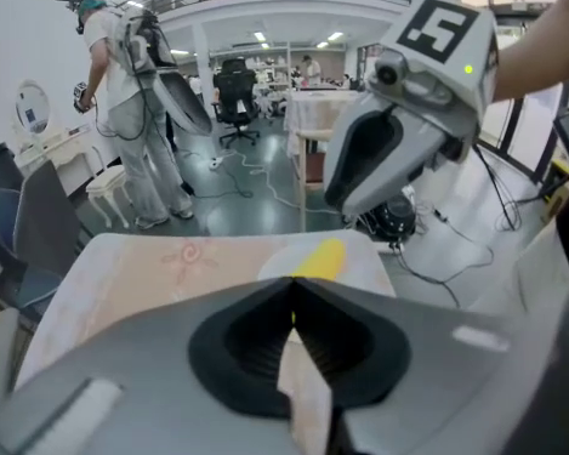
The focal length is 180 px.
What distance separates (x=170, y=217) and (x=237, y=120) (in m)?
1.576

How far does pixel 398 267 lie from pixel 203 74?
196.05 inches

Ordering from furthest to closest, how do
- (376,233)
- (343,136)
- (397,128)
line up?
(376,233), (343,136), (397,128)

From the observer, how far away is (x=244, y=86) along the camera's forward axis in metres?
1.845

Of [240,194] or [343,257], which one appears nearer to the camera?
[343,257]

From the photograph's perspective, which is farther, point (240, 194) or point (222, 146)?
point (222, 146)

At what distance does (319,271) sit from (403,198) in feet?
3.912

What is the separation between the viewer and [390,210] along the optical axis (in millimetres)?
1100

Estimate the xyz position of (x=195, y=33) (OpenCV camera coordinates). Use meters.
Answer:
(-2.107, -4.242, 2.420)

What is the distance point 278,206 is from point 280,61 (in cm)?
428.2

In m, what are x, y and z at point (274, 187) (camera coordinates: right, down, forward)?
(-0.094, -0.378, 1.697)

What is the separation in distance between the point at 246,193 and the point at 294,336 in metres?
1.539

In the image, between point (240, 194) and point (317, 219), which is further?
point (240, 194)

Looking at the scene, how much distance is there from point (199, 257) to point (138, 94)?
1076 millimetres

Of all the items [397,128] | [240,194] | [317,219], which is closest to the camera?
[397,128]

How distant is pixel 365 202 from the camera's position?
127mm

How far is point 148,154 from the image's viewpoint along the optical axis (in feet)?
3.394

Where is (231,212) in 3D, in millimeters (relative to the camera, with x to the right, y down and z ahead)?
(-442, -113, 1480)

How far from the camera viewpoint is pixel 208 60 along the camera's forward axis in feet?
9.476

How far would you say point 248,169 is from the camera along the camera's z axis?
6.480 feet

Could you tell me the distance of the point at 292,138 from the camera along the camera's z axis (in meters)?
1.183

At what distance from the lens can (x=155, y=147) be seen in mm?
1004

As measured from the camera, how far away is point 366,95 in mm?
132
